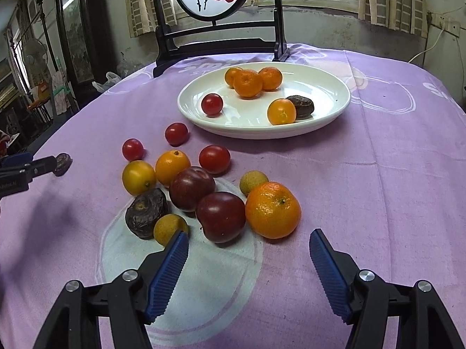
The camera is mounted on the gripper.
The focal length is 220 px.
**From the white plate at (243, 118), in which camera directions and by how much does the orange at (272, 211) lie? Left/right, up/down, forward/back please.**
0.024 metres right, then 0.103 metres down, then 0.136 metres back

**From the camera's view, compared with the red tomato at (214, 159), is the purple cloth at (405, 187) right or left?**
right

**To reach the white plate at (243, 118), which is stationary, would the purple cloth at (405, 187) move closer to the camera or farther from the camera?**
farther

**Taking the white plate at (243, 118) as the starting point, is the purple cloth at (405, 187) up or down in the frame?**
down

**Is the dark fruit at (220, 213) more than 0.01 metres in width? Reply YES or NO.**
YES

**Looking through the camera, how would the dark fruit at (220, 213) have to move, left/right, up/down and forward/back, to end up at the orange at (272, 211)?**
0.037 metres right, then 0.002 metres up, then 0.003 metres back

